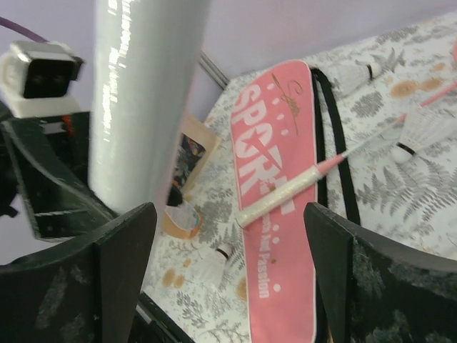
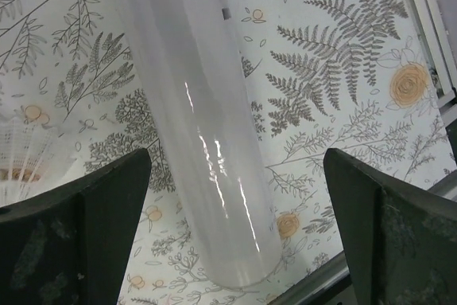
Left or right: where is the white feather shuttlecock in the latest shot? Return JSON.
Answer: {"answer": "left"}
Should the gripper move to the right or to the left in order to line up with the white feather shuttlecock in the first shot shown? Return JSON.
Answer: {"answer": "right"}
